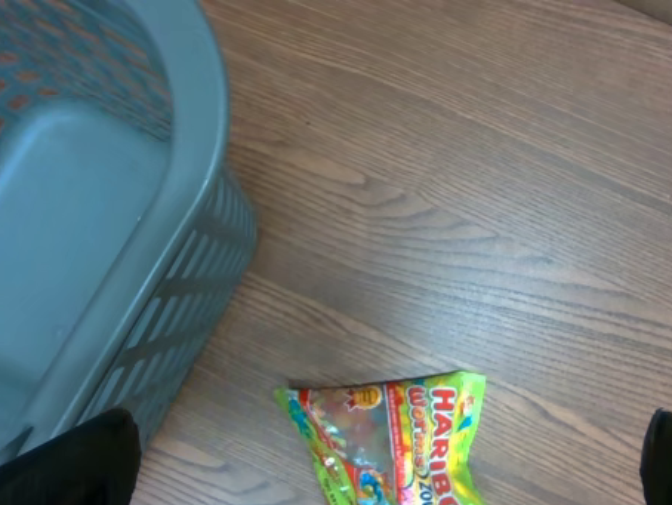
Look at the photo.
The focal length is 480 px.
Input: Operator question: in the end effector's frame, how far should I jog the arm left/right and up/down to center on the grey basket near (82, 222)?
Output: 27.7 centimeters to the left, then 8.0 centimeters down
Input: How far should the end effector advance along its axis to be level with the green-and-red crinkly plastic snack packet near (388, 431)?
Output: approx. 22.0 centimeters
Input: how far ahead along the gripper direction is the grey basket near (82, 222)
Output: approx. 33.4 centimeters
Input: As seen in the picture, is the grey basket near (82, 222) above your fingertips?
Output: yes
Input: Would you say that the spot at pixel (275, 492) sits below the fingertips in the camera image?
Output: yes
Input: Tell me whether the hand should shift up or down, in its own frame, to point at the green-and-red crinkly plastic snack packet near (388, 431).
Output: down
